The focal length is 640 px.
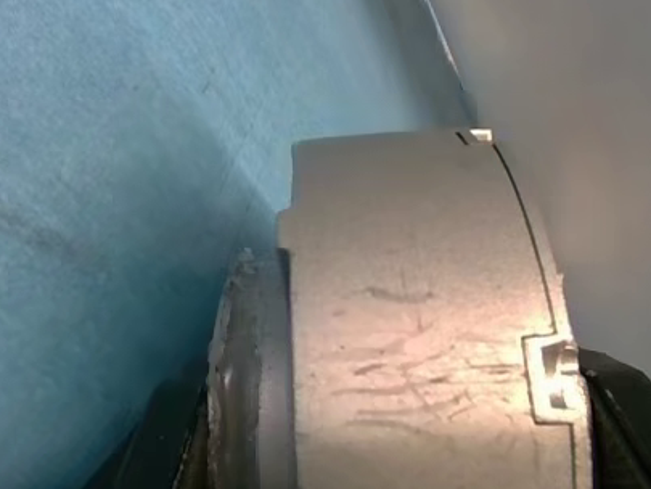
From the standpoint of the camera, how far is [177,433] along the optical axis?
0.240 feet

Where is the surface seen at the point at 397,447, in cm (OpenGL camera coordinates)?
(0.7, -2.1, -6.4)

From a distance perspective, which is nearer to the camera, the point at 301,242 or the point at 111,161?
the point at 301,242

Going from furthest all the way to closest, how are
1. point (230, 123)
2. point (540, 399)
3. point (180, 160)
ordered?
point (230, 123) > point (180, 160) > point (540, 399)

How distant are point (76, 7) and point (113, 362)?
0.197 feet

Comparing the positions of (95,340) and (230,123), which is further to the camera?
(230,123)

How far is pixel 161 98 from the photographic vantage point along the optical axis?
12.5 centimetres

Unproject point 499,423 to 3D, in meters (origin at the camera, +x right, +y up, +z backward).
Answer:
(0.018, -0.019, -0.065)

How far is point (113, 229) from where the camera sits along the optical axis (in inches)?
4.11

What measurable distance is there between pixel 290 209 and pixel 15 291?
0.039 meters

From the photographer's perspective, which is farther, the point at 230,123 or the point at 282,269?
the point at 230,123

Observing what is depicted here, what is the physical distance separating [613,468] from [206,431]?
4.8 centimetres

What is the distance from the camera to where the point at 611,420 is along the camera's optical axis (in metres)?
0.073

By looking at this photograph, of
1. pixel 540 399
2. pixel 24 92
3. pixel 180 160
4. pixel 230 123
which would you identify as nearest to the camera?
pixel 540 399

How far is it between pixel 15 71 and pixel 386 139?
56mm

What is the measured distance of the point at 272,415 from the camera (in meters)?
0.073

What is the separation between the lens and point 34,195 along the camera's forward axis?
92 mm

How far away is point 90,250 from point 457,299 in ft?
0.191

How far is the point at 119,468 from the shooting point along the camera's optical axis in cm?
7.1

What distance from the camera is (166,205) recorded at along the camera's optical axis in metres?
0.119

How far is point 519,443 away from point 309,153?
1.91 inches

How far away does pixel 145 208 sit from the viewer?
11.3 centimetres

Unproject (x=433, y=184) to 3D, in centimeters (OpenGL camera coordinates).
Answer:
(1.4, 0.8, -8.4)
